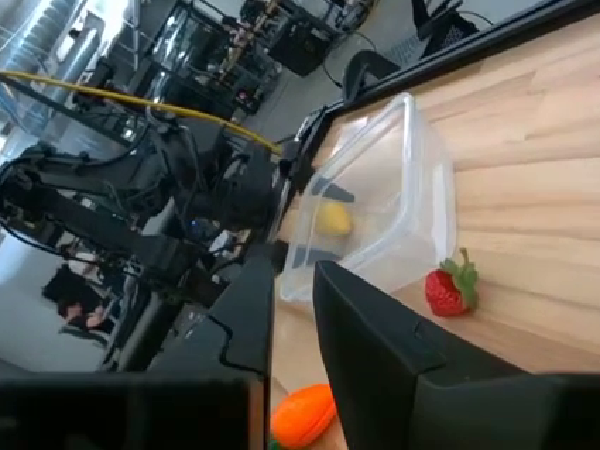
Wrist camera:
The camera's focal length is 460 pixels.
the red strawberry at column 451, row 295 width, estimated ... 4 centimetres
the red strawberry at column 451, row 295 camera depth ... 30 centimetres
